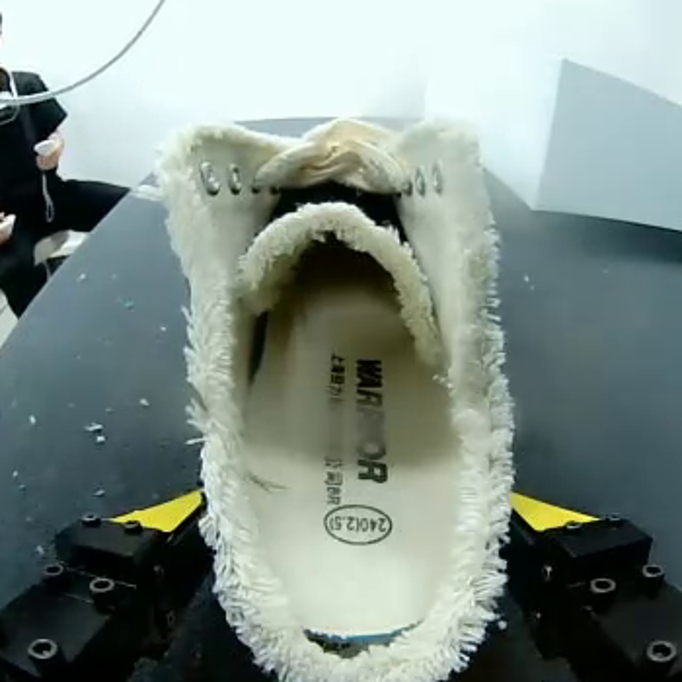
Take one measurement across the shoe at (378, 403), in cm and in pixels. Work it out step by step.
Real span ≈ 7.1 cm
Edges: (193, 426), (507, 388)
Span in pixels = √((507 − 193)² + (426 − 388)²) = 316 px
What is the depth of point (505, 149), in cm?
35.3
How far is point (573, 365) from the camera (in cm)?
18.1
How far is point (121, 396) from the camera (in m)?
0.156
